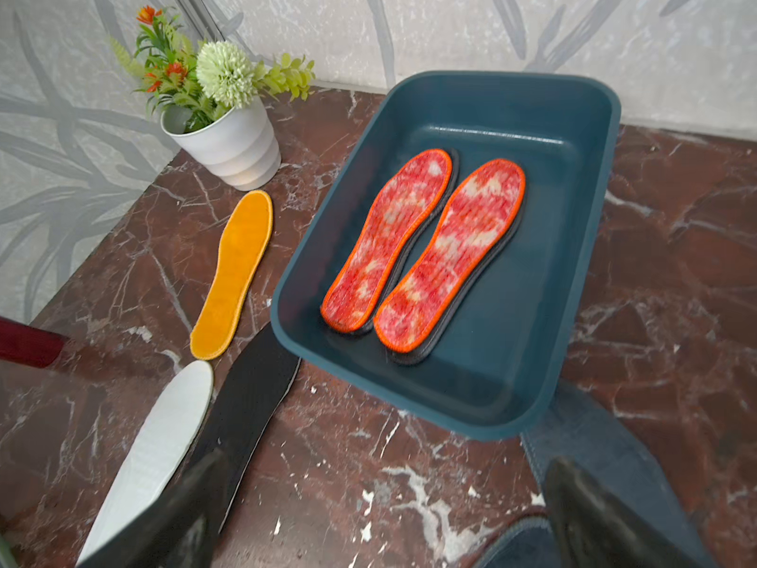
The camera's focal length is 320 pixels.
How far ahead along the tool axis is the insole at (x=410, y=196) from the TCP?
32.3 cm.
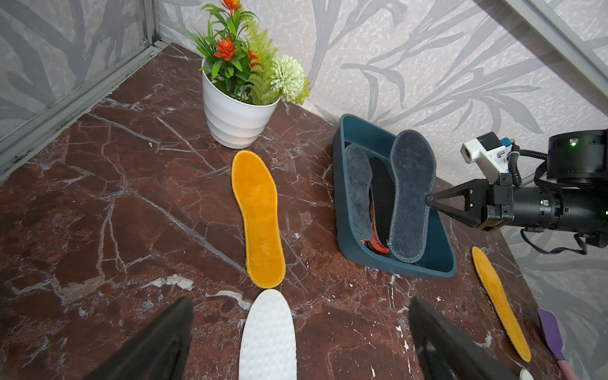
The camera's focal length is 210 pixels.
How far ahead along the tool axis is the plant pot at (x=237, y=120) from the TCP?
28.9 cm.
